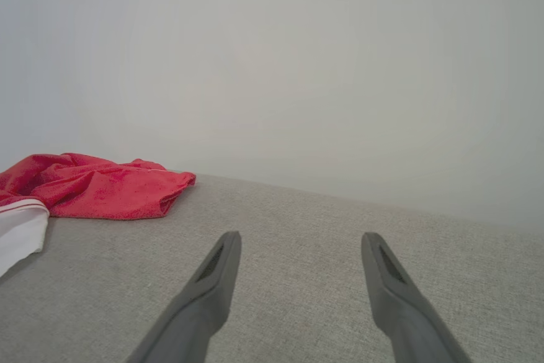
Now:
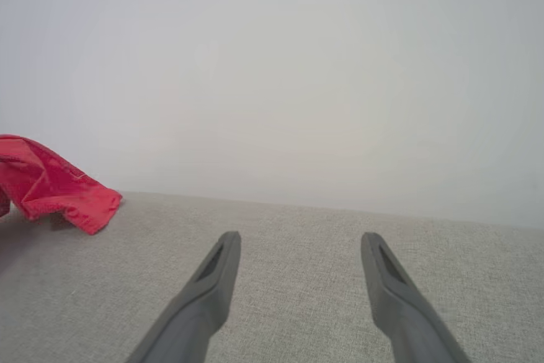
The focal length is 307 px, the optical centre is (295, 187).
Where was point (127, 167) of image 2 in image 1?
[195, 148]
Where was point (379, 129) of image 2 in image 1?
[486, 121]
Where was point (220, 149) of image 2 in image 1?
[292, 134]
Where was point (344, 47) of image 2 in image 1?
[456, 21]
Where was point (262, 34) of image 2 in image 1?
[355, 5]
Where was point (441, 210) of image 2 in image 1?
out of view
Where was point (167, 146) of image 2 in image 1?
[237, 129]
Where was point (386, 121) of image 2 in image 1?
[497, 113]
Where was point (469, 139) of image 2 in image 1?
out of view
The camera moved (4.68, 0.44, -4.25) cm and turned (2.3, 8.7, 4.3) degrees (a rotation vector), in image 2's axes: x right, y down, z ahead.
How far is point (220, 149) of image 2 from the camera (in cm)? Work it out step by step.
In image 1: (292, 134)
Lens distortion: small
With the camera's turn undone = (292, 134) rotated by (-2.3, -8.7, -4.3) degrees = (242, 148)
Parallax in x = 242 − 220 = 22 px
Pixels from centre = 242 − 295 = -53 px
Depth = (focal length × move right − pixels from centre × move ahead) ÷ parallax = (307 × 4.68 − (-53) × (-4.25)) ÷ 22 = (1436.76 − 225.25) ÷ 22 = 1211.51 ÷ 22 = 55.1 cm
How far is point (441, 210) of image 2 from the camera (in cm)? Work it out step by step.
In image 1: out of view, so can't triangulate
Depth ≈ 47.4 cm
